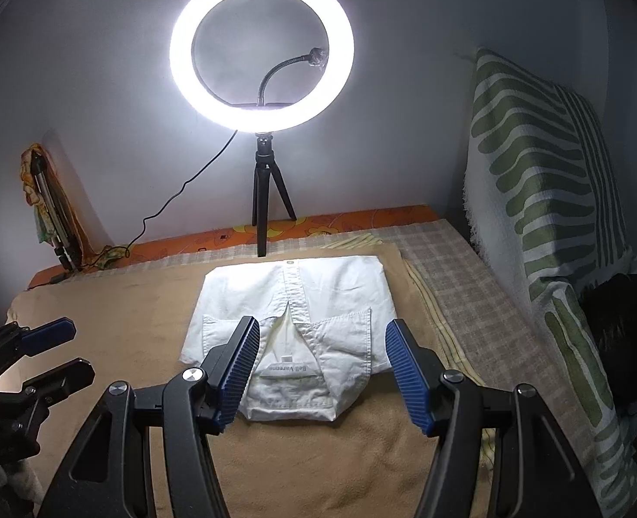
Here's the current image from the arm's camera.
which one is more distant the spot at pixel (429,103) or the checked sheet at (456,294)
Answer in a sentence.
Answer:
Of the spot at pixel (429,103) and the checked sheet at (456,294), the camera is farther from the spot at pixel (429,103).
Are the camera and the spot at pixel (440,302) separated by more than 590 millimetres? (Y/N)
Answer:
N
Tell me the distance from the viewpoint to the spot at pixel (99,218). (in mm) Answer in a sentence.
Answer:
Measured from the camera, the spot at pixel (99,218) is 463 millimetres away.
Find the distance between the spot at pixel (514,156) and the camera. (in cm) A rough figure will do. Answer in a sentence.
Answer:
The spot at pixel (514,156) is at a depth of 38 centimetres.
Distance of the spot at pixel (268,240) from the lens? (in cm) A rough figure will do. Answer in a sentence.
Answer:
From the lens, the spot at pixel (268,240) is about 52 centimetres away.
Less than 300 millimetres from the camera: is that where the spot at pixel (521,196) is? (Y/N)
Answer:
N
